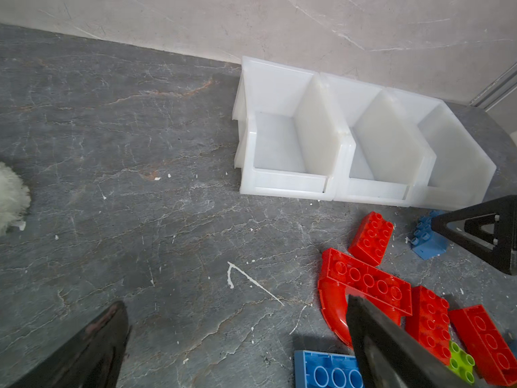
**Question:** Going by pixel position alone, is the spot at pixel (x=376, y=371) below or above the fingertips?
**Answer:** In the shot, the spot at pixel (x=376, y=371) is below the fingertips.

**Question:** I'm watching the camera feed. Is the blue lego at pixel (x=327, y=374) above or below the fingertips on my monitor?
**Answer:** In the photo, the blue lego at pixel (x=327, y=374) is below the fingertips.

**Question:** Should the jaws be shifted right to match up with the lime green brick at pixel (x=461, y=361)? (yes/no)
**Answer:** Yes

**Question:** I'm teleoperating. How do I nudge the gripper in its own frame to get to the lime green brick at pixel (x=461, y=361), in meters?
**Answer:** It's 0.232 meters right, 0.168 meters down and 0.070 meters forward.

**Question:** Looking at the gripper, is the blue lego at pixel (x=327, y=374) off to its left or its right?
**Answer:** The answer is right.

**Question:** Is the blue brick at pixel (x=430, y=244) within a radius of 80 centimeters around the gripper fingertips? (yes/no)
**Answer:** Yes

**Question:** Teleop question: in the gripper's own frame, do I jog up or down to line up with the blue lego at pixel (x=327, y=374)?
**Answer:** In gripper coordinates, the vertical direction toward the blue lego at pixel (x=327, y=374) is down.

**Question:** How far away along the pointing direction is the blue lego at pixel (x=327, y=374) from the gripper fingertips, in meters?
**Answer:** That'd be 0.041 meters.

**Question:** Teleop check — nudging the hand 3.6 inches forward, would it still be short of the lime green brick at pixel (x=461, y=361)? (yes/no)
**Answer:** No

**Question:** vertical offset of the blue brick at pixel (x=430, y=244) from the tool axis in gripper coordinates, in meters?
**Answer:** For the arm to point straight at the blue brick at pixel (x=430, y=244), its up/down shift in gripper coordinates is 0.100 meters down.

